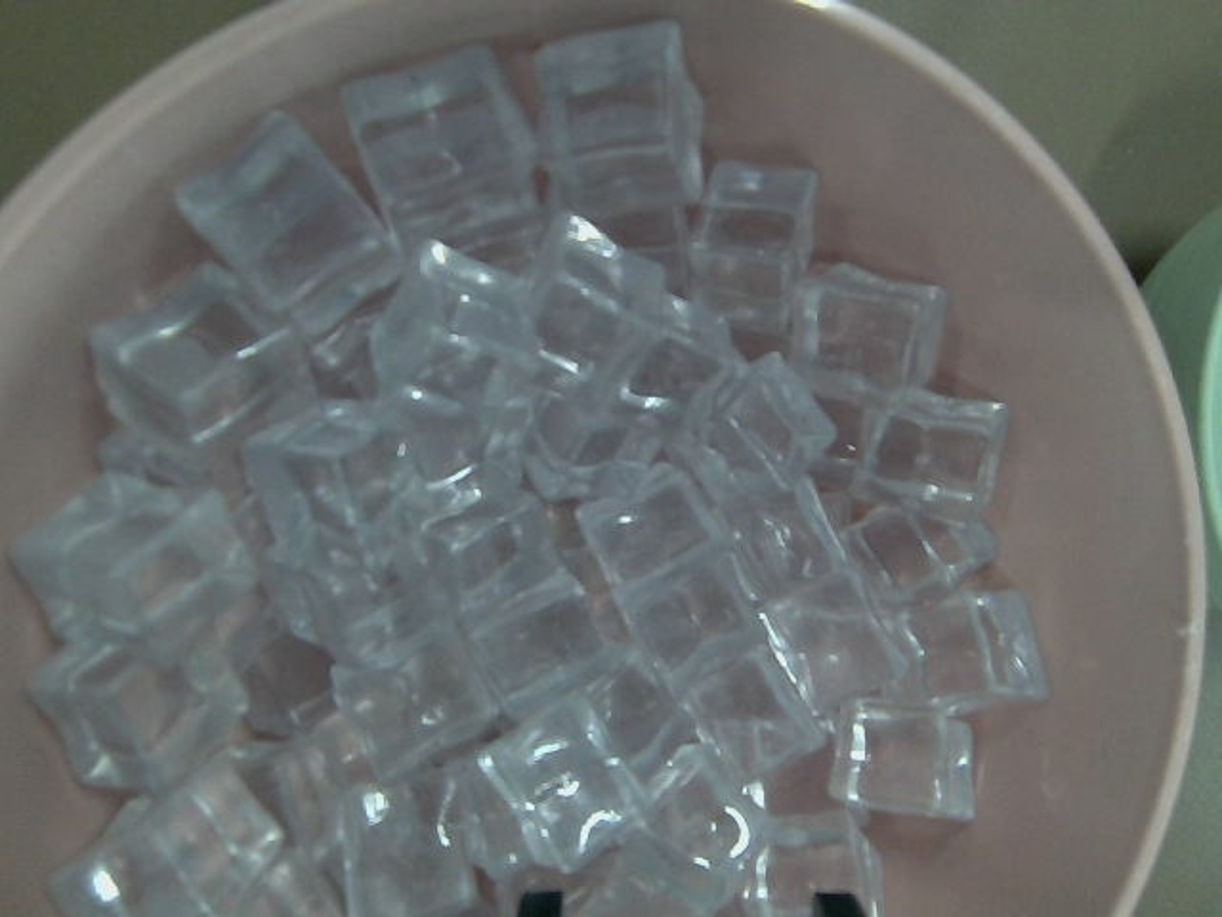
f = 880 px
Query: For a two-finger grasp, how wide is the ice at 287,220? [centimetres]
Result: 2.9 cm
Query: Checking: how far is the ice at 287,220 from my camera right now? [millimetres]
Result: 134 mm
